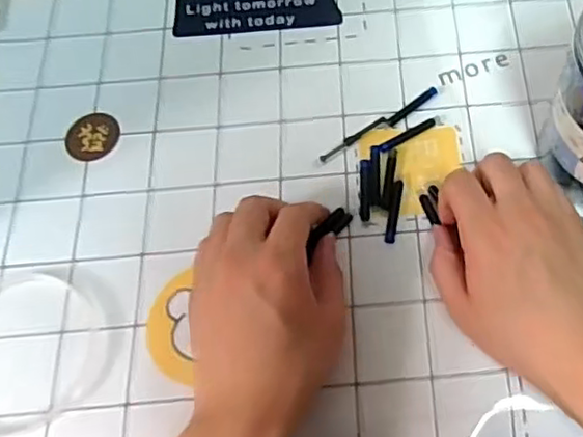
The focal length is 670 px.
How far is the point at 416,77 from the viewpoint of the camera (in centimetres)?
51.6

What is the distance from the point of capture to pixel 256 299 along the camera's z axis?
38.9 cm

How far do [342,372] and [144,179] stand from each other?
20.7 centimetres

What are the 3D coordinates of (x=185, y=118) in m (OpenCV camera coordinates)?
(-0.081, -0.079, 0.538)

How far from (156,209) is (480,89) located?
10.22 inches

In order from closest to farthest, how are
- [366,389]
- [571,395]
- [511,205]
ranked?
[571,395] < [511,205] < [366,389]

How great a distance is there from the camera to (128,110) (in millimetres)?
549

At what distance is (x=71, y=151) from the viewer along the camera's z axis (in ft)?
1.780

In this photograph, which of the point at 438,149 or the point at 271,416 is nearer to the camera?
the point at 271,416

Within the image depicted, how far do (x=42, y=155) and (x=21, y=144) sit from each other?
0.067 feet

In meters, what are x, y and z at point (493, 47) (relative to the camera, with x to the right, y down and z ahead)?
(0.162, -0.138, 0.513)

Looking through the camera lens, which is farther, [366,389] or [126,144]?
[126,144]

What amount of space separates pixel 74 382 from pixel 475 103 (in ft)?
1.103

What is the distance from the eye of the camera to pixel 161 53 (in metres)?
0.565

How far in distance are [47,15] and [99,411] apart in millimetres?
337

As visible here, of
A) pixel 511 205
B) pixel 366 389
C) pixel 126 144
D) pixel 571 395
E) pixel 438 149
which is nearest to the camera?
pixel 571 395

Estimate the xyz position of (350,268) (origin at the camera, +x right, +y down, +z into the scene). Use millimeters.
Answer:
(41, 34, 468)

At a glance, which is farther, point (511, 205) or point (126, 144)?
point (126, 144)

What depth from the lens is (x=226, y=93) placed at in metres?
0.539

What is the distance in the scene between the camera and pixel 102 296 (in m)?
0.496

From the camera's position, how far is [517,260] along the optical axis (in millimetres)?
381

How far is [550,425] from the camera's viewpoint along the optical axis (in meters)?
0.413

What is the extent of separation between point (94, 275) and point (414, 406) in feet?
0.776
